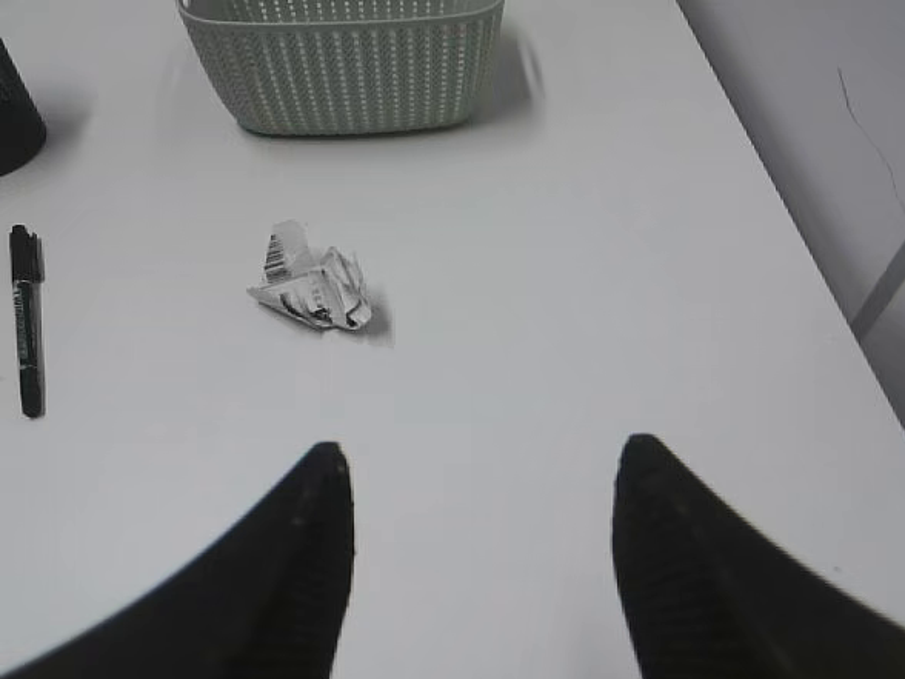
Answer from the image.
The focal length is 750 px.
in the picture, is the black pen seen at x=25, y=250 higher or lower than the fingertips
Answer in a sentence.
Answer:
In the picture, the black pen seen at x=25, y=250 appears higher than the fingertips.
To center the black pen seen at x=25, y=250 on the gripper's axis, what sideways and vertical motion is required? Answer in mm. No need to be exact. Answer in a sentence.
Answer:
Aligning the claw with the black pen seen at x=25, y=250 in the tool frame takes 265 mm left and 63 mm down.
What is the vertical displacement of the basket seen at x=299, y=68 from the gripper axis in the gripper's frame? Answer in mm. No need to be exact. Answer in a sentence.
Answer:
In the wrist camera image, the vertical offset of the basket seen at x=299, y=68 from the gripper's pointing line is 32 mm up.
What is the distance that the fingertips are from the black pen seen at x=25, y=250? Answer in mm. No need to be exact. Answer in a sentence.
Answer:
The distance from the fingertips to the black pen seen at x=25, y=250 is 432 mm.
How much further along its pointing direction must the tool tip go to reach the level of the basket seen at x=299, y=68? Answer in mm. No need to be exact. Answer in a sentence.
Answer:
The along-axis distance from the fingertips to the basket seen at x=299, y=68 works out to 408 mm.
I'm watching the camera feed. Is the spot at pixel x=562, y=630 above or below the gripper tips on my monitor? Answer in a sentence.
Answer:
The spot at pixel x=562, y=630 appears below the gripper tips in the camera image.
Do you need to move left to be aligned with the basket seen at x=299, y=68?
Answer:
Yes.
